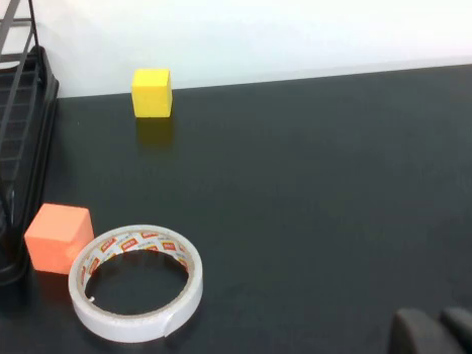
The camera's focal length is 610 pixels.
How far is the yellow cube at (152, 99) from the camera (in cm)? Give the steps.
Physical size: about 4.8 cm
Edge pixels: (152, 69), (152, 116)
Size in the image = 116 - 69 = 47 px
Distance from the camera = focal length * physical size / size in the image = 610 * 4.8 / 47 = 62.3 cm
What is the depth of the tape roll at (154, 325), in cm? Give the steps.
Physical size: about 9.3 cm
Edge pixels: (69, 283), (202, 283)
Size in the image = 202 - 69 = 133 px
Distance from the camera = focal length * physical size / size in the image = 610 * 9.3 / 133 = 42.7 cm
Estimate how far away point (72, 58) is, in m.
0.668
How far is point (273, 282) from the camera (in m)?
0.446
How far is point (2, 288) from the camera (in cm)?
44.9
